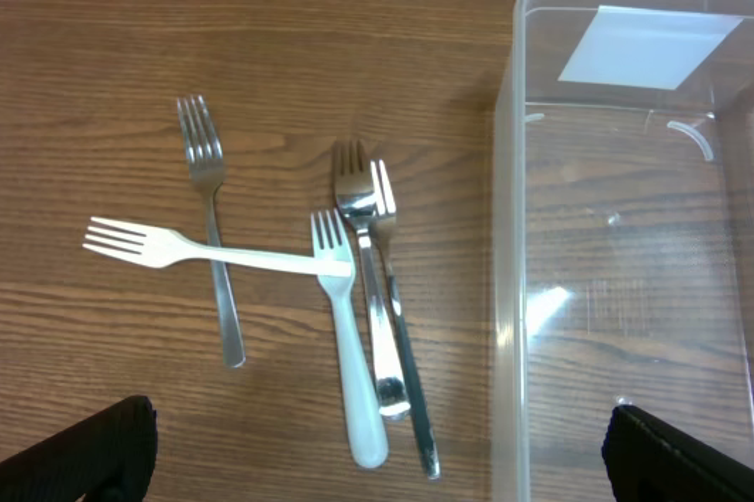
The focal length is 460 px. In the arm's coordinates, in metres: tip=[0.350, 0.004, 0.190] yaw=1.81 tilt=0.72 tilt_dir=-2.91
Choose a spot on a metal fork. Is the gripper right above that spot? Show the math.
Metal fork: pixel (355, 196)
Spot straight below the gripper: (378, 392)
Error right in the image: about -0.017 m
Error up in the image: about 0.126 m
Image right, in the arm's axes = (cos(yaw), sin(yaw)) = (cos(1.81), sin(1.81)) = (-0.237, 0.972)
Image up, in the arm's axes = (-sin(yaw), cos(yaw)) = (-0.972, -0.237)
Move = error right * image right + error up * image up = -0.017 * (-0.237, 0.972) + 0.126 * (-0.972, -0.237) = (-0.118, -0.046) m
Goal = tip + move = (0.350, 0.004) + (-0.118, -0.046) = (0.232, -0.042) m
Length of the move = sqrt((-0.118)^2 + (-0.046)^2) = 0.127 m
Lined up (within 0.02 m)? 0.127 >= 0.02, so no
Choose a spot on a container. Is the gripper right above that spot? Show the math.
Container: pixel (663, 146)
Spot straight below the gripper: (378, 392)
Error right in the image: about 0.202 m
Error up in the image: about 0.170 m
Image right, in the arm's axes = (cos(yaw), sin(yaw)) = (cos(1.81), sin(1.81)) = (-0.237, 0.972)
Image up, in the arm's axes = (-sin(yaw), cos(yaw)) = (-0.972, -0.237)
Move = error right * image right + error up * image up = 0.202 * (-0.237, 0.972) + 0.170 * (-0.972, -0.237) = (-0.213, 0.156) m
Goal = tip + move = (0.350, 0.004) + (-0.213, 0.156) = (0.137, 0.160) m
Length of the move = sqrt((-0.213)^2 + 0.156^2) = 0.264 m
Lined up (within 0.02 m)? 0.264 >= 0.02, so no
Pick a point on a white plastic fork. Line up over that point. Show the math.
White plastic fork: pixel (152, 247)
Spot straight below the gripper: (378, 392)
Error right in the image: about -0.152 m
Error up in the image: about 0.091 m
Image right, in the arm's axes = (cos(yaw), sin(yaw)) = (cos(1.81), sin(1.81)) = (-0.237, 0.972)
Image up, in the arm's axes = (-sin(yaw), cos(yaw)) = (-0.972, -0.237)
Move = error right * image right + error up * image up = -0.152 * (-0.237, 0.972) + 0.091 * (-0.972, -0.237) = (-0.052, -0.169) m
Goal = tip + move = (0.350, 0.004) + (-0.052, -0.169) = (0.298, -0.165) m
Length of the move = sqrt((-0.052)^2 + (-0.169)^2) = 0.177 m
Lined up before moving (within 0.02 m)? 0.177 >= 0.02, so no
